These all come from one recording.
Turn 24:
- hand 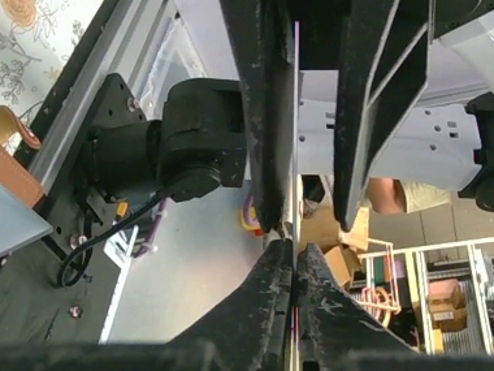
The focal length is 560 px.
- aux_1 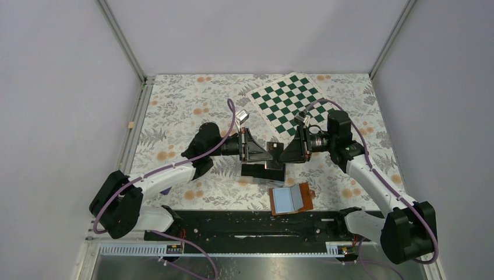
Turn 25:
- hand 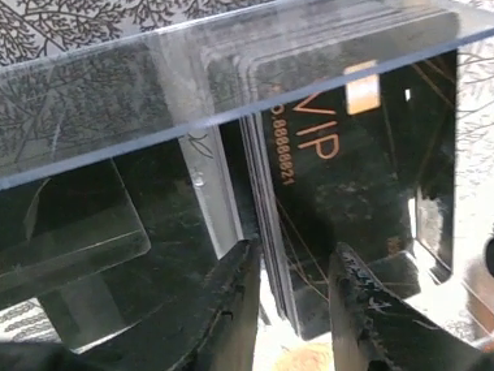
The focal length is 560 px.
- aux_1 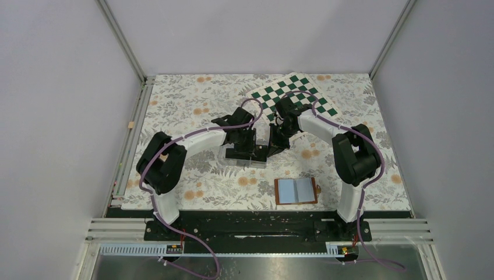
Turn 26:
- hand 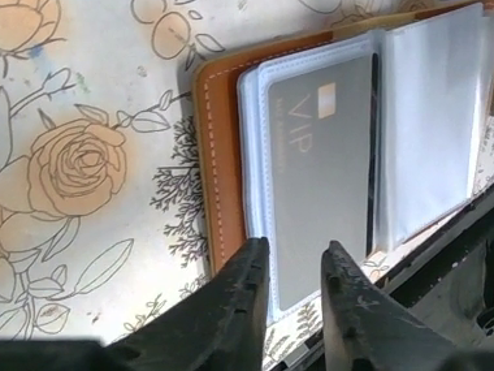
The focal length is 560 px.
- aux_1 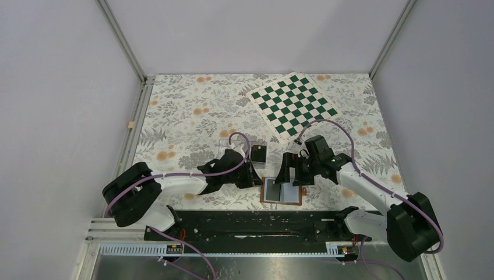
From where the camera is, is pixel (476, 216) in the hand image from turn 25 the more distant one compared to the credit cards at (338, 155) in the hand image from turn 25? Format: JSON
{"value": true}
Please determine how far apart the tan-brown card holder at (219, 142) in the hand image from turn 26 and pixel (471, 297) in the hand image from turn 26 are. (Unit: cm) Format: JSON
{"value_cm": 24.0}
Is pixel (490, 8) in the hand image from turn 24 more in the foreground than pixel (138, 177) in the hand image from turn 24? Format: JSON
{"value": true}
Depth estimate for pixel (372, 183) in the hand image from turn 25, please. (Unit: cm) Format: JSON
{"value_cm": 14.3}
